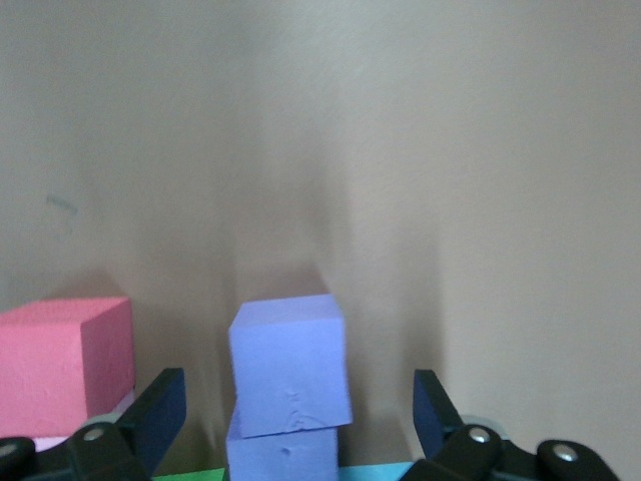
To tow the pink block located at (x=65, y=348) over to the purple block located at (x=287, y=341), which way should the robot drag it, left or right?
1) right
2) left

1)

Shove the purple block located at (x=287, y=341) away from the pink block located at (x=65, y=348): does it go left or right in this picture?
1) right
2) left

1)

